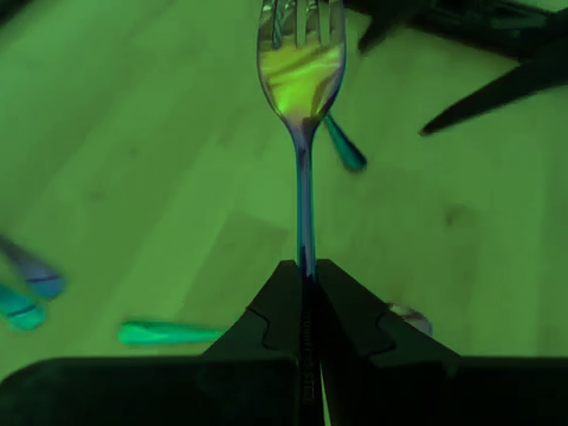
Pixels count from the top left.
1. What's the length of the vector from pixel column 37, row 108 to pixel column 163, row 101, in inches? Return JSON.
{"answer_in": 4.4}
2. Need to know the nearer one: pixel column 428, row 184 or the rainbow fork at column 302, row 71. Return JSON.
{"answer": "rainbow fork at column 302, row 71"}
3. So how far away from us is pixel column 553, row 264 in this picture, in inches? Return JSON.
{"answer_in": 11.8}
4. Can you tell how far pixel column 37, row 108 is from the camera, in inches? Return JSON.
{"answer_in": 13.3}
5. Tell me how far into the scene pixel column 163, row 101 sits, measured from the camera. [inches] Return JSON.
{"answer_in": 13.8}
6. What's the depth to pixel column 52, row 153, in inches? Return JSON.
{"answer_in": 12.4}
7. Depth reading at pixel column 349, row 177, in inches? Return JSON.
{"answer_in": 12.8}
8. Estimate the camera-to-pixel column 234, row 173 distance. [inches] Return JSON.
{"answer_in": 12.5}
